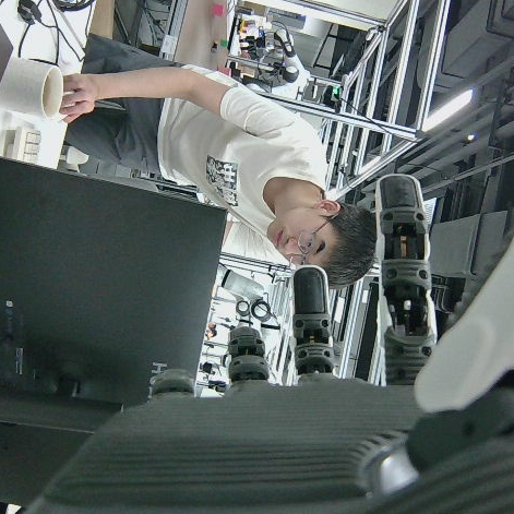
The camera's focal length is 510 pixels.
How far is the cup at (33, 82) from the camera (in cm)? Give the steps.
Physical size ≈ 8.3 cm
Opposite edges: (26, 114), (38, 62)
Size in the image = √((38 - 26)² + (114 - 62)²) = 53 px
Distance = focal length × physical size / size in the image = 510 × 8.3 / 53 = 79.9 cm
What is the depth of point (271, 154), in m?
1.38
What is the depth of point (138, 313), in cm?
63.6
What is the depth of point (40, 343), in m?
0.65
